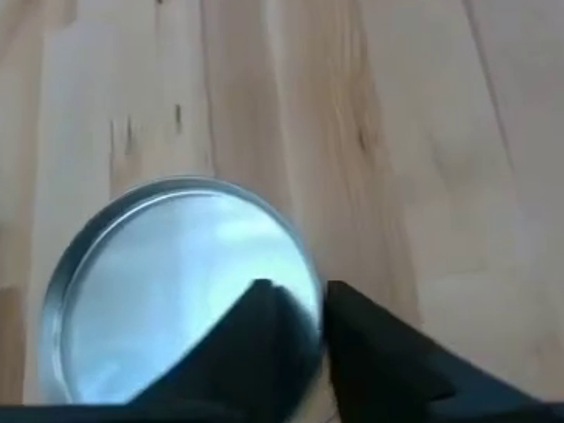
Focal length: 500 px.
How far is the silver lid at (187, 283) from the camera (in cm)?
11.9
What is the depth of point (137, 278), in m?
0.12
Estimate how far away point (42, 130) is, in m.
0.27
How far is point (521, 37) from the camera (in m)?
0.21
